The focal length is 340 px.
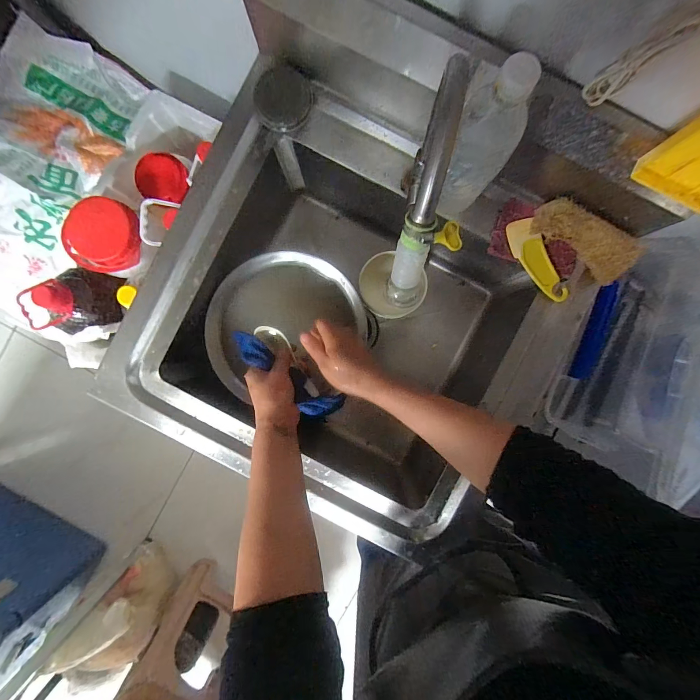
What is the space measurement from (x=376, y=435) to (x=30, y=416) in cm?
146.0

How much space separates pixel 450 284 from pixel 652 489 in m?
0.46

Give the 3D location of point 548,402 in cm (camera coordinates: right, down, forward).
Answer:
(30.3, 8.0, 52.3)

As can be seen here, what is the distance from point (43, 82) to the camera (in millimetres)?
904

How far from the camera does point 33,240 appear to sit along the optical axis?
0.94 m

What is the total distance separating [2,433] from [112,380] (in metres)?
1.29

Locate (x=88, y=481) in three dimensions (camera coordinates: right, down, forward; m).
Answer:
(-1.026, 0.514, 1.344)

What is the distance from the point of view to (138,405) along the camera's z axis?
51.3 centimetres

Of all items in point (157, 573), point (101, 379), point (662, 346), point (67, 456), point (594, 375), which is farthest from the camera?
point (67, 456)

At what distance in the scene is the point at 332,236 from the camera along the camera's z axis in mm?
722

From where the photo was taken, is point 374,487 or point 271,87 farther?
point 374,487

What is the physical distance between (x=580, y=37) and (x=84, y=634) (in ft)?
5.45

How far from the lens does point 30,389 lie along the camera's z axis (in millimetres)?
1355

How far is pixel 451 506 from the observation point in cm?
50.6

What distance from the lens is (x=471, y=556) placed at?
424 millimetres

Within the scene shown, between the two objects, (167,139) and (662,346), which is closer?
(662,346)

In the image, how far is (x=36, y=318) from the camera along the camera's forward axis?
723 mm

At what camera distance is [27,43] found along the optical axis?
0.85 meters

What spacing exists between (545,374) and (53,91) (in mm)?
1367

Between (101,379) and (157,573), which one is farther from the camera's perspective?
(157,573)

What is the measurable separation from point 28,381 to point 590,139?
6.077ft

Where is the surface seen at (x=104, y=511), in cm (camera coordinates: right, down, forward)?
(-94.4, 62.2, 131.7)

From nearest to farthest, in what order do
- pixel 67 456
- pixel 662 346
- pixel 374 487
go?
pixel 662 346 < pixel 374 487 < pixel 67 456
